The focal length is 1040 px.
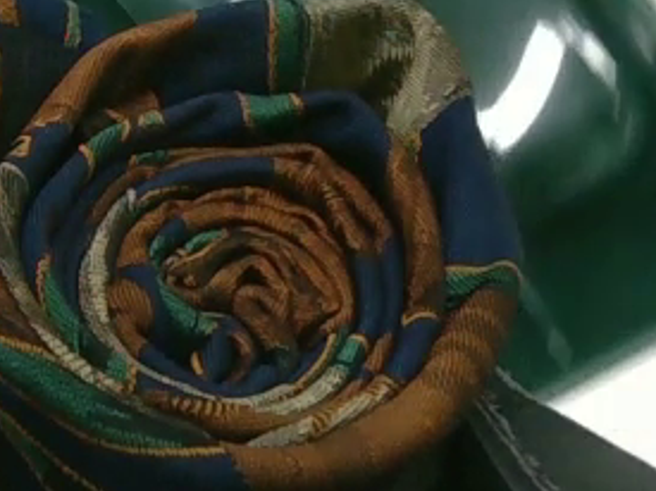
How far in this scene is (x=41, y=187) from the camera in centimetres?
10.9

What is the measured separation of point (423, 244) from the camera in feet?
0.391

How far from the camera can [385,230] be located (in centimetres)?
12.2

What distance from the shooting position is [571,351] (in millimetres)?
280

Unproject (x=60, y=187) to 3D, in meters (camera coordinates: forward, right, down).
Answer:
(0.109, -0.029, -0.006)

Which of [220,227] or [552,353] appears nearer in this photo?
[220,227]

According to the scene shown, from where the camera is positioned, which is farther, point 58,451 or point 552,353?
point 552,353

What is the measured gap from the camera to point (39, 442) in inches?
3.76

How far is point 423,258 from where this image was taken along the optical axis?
4.65 inches

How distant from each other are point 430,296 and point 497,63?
219 millimetres

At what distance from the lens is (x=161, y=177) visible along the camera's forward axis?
118mm

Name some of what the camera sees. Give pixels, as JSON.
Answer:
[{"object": "rolled tie", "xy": [206, 249]}]

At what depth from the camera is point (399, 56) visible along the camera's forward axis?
134 mm

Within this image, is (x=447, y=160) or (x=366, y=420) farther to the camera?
(x=447, y=160)

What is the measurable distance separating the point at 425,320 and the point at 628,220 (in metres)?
0.213

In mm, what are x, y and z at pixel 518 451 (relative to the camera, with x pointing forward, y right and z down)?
(94, 17, 18)
